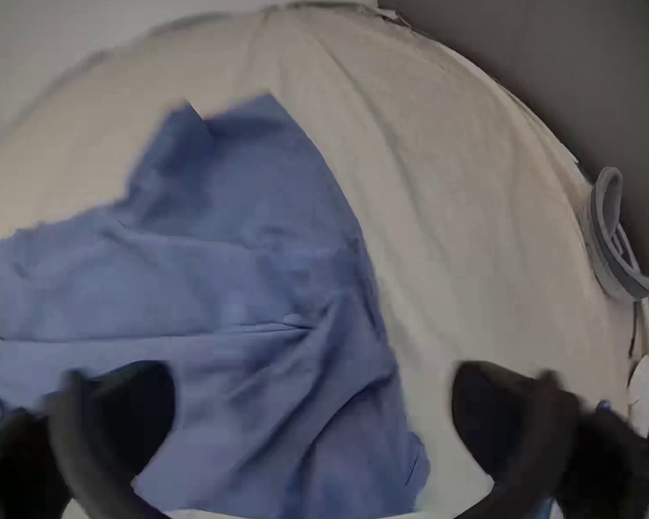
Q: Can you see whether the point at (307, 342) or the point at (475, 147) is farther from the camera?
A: point at (475, 147)
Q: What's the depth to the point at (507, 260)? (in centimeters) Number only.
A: 19.6
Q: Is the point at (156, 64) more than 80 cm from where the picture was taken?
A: no
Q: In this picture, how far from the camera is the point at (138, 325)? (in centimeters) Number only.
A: 15.6
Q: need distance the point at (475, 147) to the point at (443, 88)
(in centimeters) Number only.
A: 16.3
